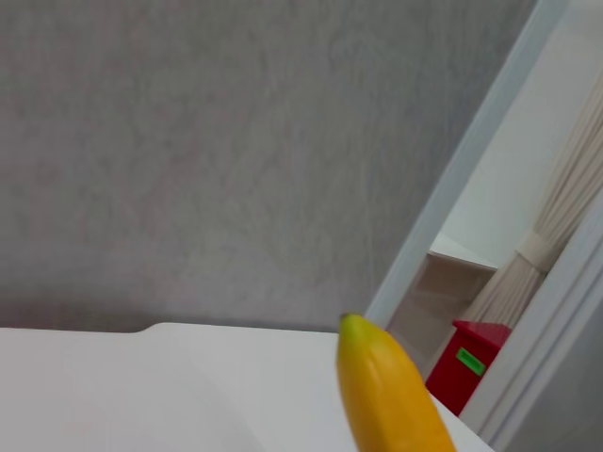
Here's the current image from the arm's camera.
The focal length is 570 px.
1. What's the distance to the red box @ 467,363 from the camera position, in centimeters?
It's 162.8 cm away.
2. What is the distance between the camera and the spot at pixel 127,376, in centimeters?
I'd estimate 52.2 cm.
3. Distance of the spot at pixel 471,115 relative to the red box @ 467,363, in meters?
1.014 m or so.
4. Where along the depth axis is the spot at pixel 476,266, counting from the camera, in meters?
It's about 1.906 m away.
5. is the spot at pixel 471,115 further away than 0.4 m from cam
Yes
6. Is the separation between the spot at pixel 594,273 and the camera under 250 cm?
Yes
